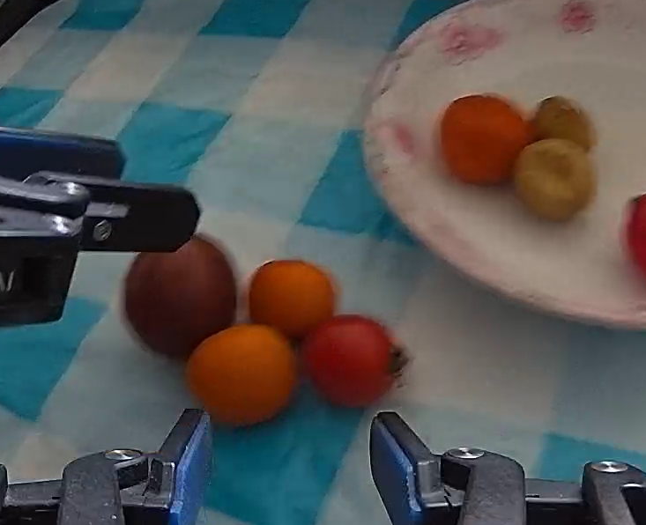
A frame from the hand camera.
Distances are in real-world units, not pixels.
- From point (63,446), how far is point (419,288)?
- Around 138 millimetres, point to point.
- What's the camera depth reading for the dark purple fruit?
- Roughly 204 millimetres from the viewpoint.
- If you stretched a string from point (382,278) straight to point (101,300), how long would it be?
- Approximately 110 millimetres.
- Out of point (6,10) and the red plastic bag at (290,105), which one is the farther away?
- This photo doesn't show any red plastic bag.
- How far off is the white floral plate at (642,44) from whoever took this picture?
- 257 millimetres or so.
